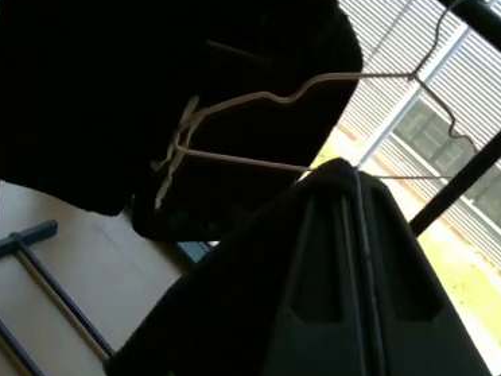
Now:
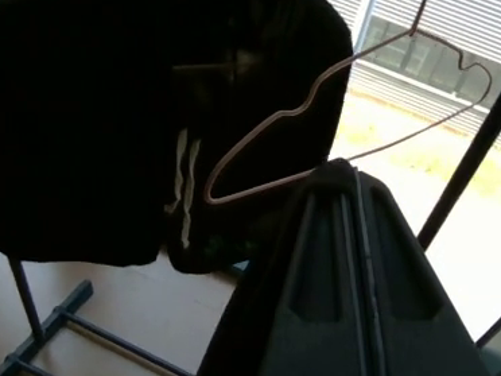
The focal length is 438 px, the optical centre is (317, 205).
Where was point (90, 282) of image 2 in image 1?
[57, 224]
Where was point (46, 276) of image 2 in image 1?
[19, 204]
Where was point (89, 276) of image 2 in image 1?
[58, 218]
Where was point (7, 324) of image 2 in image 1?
out of view
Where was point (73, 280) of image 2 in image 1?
[42, 216]
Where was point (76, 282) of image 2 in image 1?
[43, 218]
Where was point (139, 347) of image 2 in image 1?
[73, 305]
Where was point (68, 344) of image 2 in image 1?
[9, 272]
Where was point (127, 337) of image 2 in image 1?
[67, 291]
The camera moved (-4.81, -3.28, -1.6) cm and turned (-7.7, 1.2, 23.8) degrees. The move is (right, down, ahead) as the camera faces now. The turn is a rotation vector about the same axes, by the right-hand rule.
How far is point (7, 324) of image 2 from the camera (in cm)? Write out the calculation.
In image 1: out of view, so can't triangulate
Estimated depth ≈ 115.2 cm
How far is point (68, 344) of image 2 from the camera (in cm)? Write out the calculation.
In image 1: (9, 272)
Lens distortion: too large to triangulate
Estimated depth ≈ 115.0 cm
